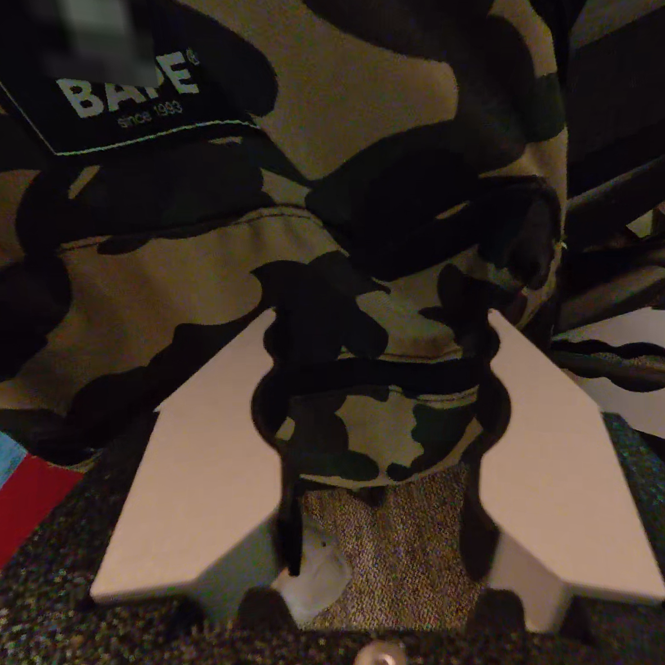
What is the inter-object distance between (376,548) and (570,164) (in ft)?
2.32

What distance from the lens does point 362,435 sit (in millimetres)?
204

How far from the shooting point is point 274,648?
0.05 m

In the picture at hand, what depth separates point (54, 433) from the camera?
0.19 m

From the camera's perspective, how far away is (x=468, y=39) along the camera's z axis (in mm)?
105

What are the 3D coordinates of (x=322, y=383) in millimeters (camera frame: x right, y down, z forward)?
(-3, 23, 197)

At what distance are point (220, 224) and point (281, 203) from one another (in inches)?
0.96

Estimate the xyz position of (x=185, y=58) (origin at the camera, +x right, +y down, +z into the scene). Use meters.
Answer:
(-0.039, -0.074, 0.135)

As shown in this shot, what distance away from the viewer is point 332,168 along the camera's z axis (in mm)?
119

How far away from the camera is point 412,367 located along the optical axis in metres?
0.18

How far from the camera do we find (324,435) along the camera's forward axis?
8.24 inches

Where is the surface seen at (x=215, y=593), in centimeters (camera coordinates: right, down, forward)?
(-1.6, 3.7, 6.4)

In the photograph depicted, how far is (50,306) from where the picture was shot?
185mm

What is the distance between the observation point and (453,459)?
19.5cm
